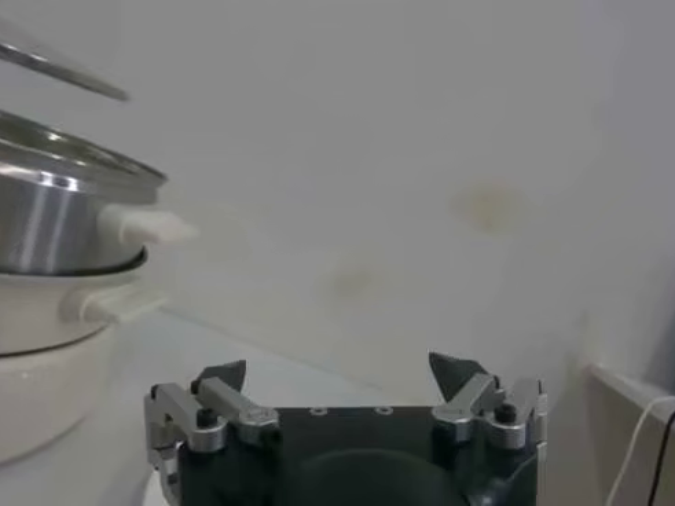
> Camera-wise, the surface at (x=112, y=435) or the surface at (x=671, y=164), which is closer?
the surface at (x=112, y=435)
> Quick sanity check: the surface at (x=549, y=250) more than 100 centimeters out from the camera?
no
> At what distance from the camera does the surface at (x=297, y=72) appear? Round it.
about 68 centimeters
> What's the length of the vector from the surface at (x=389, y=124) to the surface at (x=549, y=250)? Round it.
about 32 centimeters
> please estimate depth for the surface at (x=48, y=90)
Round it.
about 66 centimeters
